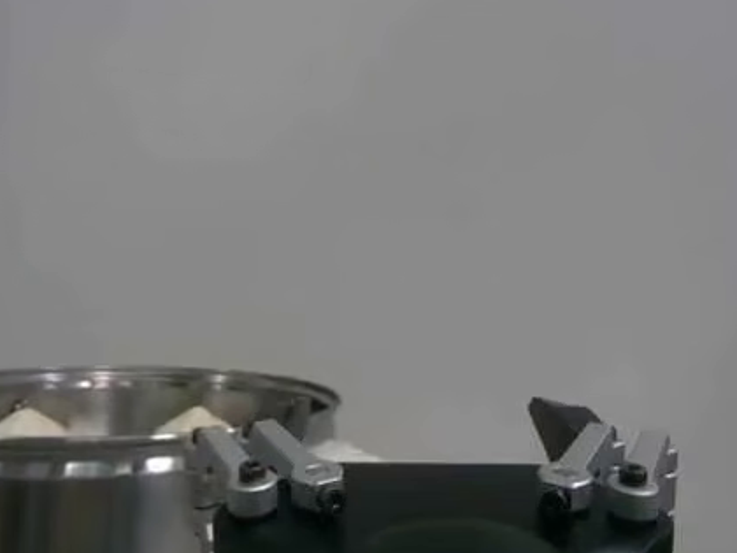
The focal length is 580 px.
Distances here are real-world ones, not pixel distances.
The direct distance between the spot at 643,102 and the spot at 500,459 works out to 0.391 meters.
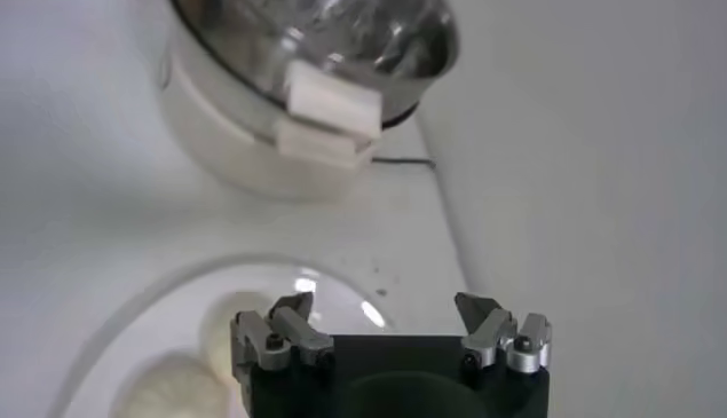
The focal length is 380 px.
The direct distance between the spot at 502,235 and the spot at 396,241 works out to 0.163 meters.
